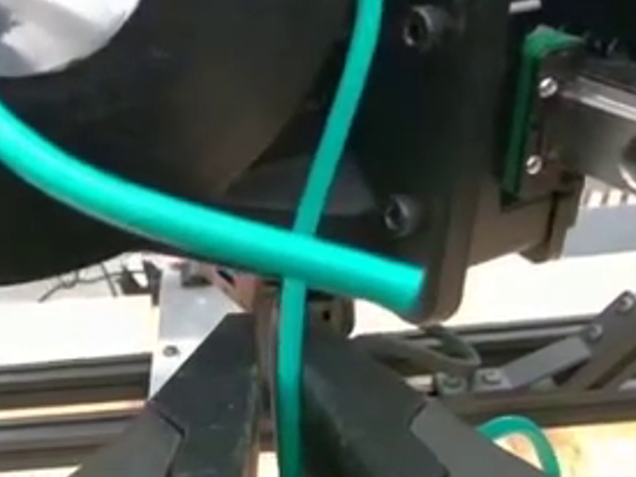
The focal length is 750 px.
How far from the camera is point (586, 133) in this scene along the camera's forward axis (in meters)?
0.10

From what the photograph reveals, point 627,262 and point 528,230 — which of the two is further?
point 627,262

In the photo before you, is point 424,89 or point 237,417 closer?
point 237,417

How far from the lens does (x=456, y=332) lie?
17.66 inches

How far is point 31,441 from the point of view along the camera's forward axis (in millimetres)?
372

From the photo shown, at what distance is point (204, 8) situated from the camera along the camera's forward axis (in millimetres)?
73

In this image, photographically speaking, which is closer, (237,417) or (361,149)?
(237,417)

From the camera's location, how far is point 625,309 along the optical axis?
391 millimetres

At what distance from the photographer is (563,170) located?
103 mm

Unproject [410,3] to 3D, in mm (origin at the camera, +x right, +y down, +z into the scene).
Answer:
(11, -29, 93)

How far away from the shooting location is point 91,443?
1.234 feet

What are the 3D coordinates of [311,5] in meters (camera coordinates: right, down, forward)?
(-0.001, -0.025, 0.079)

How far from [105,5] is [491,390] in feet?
1.16

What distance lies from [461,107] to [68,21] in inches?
1.84

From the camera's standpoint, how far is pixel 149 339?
491 mm

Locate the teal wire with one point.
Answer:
[280,397]

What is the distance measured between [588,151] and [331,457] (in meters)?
0.05

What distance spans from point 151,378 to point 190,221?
14.94 inches
